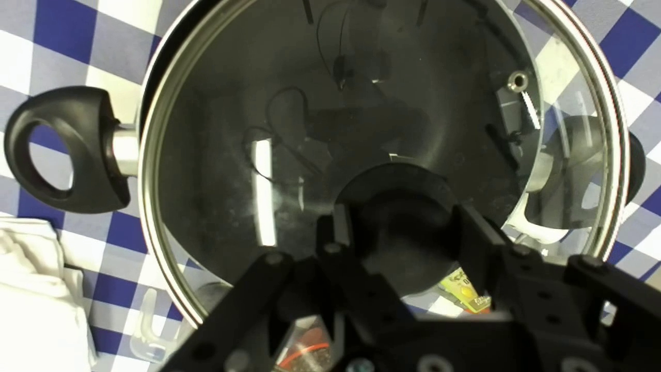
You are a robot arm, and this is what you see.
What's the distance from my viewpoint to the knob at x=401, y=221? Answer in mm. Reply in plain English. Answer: Roughly 148 millimetres.
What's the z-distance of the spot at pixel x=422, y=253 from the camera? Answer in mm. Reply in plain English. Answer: I'd estimate 151 millimetres.
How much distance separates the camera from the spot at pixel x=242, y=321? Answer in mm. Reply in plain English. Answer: 93 millimetres or so.
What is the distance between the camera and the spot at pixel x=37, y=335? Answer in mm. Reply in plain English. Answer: Its depth is about 386 millimetres.
